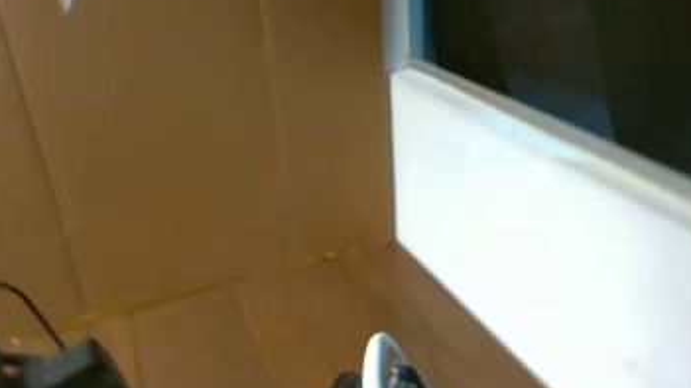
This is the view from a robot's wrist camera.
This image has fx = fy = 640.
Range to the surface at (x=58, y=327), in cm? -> 114.5
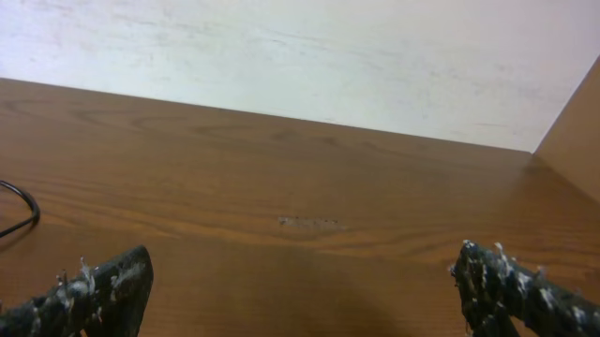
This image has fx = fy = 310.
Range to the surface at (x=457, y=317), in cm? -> 28.1
